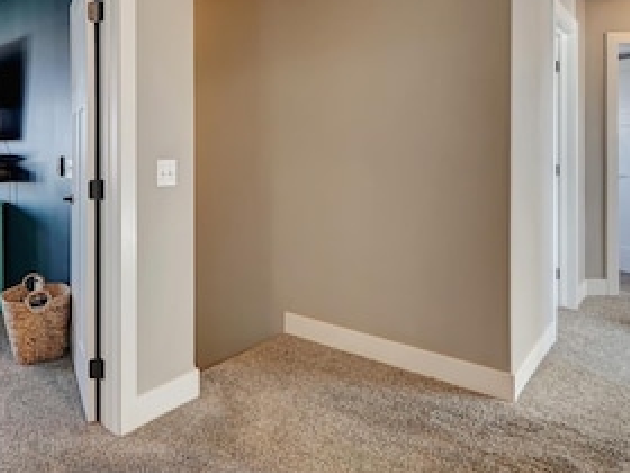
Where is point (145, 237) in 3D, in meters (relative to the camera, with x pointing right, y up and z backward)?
(-0.76, -0.01, -2.29)

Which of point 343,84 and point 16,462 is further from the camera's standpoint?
point 343,84

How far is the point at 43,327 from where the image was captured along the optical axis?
283 cm

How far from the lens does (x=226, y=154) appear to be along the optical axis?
12.6ft

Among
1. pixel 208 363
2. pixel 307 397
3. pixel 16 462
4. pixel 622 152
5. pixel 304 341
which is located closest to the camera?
pixel 16 462

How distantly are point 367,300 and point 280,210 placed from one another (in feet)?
2.55

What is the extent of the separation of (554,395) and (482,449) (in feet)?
2.52

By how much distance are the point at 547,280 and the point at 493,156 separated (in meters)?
1.12

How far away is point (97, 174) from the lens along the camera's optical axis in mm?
2173

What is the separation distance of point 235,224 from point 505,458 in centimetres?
210

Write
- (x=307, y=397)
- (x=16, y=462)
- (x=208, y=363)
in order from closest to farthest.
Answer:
(x=16, y=462) → (x=307, y=397) → (x=208, y=363)

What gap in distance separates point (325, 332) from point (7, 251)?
2244 mm

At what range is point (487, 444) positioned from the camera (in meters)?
2.57

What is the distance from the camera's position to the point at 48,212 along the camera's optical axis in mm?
3198

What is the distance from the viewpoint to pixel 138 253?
226 cm

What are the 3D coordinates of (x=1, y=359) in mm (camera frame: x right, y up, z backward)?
(-1765, -703, -2833)

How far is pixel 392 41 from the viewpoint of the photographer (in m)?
3.06

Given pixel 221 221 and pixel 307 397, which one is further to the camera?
pixel 221 221

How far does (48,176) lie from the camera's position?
318 cm

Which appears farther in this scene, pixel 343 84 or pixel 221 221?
pixel 221 221

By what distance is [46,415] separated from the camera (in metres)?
2.34

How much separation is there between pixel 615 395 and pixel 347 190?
1.55m

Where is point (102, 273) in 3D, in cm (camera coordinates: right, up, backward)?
(-92, -16, -223)
